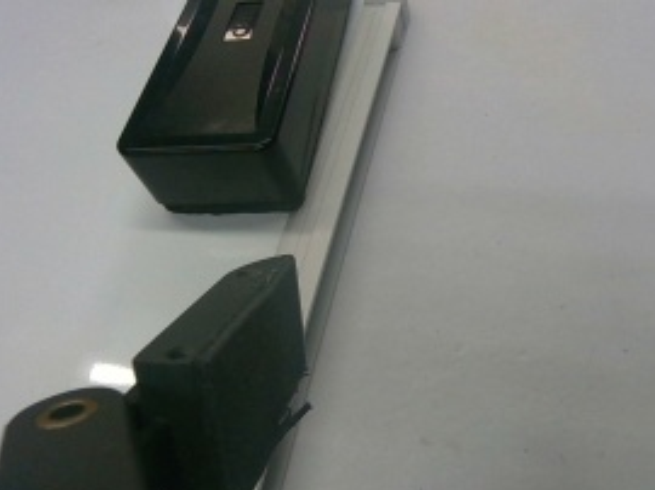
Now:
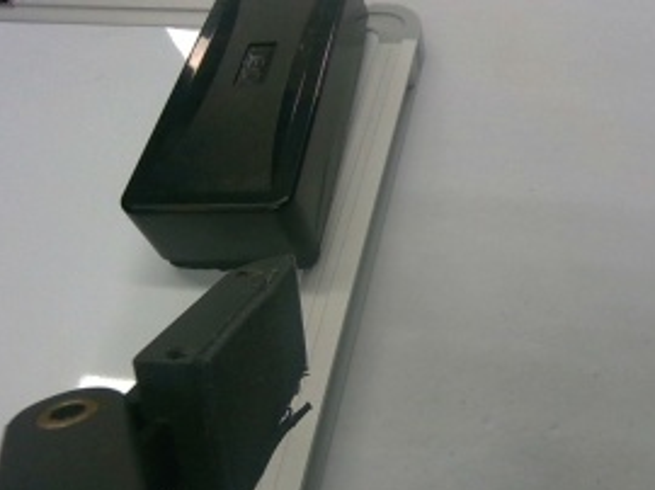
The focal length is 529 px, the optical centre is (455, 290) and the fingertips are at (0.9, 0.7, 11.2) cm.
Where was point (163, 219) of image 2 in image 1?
[157, 161]
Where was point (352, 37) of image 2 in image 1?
[338, 2]
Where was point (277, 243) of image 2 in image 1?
[263, 183]
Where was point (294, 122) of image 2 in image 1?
[278, 70]
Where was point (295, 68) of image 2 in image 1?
[279, 23]
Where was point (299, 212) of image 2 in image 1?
[283, 152]
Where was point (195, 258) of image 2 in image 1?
[188, 202]
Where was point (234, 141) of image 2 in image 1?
[222, 89]
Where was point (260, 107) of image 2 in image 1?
[247, 59]
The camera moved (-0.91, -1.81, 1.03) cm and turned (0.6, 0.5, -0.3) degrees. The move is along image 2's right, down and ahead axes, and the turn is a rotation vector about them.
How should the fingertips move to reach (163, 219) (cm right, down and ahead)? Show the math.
Same point in image 1: (157, 161)
Lens distortion: small
Corrected for the turn = (157, 161) rotated by (-0.6, -0.5, 0.3) degrees = (152, 165)
Disparity in y = 165 - 219 = -54 px
Pixels from centre = 165 - 290 = -125 px
Depth = (focal length * move down - pixels from centre * move ahead) / disparity = (529 * (-1.81) - (-125) * 1.03) / (-54) = (-957.49 - (-128.75)) / (-54) = -828.74 / (-54) = 15.3 cm
Right of the camera = (x - centre x) * depth / focal length = (163 - 455) * 15.3 / 529 = -8.4 cm
Down from the camera = (y - centre y) * depth / focal length = (219 - 290) * 15.3 / 529 = -2.1 cm
From the fingertips = (right, down, depth) - fingertips = (-8.4, -2.1, 15.3) - (0.9, 0.7, 11.2) = (-9.3, -2.8, 4.1) cm
Would the fingertips close on that exact spot? no
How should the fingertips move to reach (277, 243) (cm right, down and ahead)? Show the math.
Same point in image 1: (263, 183)
Lens distortion: small
Corrected for the turn = (263, 183) rotated by (-0.6, -0.5, 0.3) degrees = (259, 187)
Disparity in y = 187 - 243 = -56 px
Pixels from centre = 187 - 290 = -103 px
Depth = (focal length * move down - pixels from centre * move ahead) / disparity = (529 * (-1.81) - (-103) * 1.03) / (-56) = (-957.49 - (-106.09)) / (-56) = -851.4 / (-56) = 15.2 cm
Right of the camera = (x - centre x) * depth / focal length = (277 - 455) * 15.2 / 529 = -5.1 cm
Down from the camera = (y - centre y) * depth / focal length = (243 - 290) * 15.2 / 529 = -1.4 cm
From the fingertips = (right, down, depth) - fingertips = (-5.1, -1.4, 15.2) - (0.9, 0.7, 11.2) = (-6.0, -2.1, 4.0) cm
Would the fingertips close on that exact spot? no
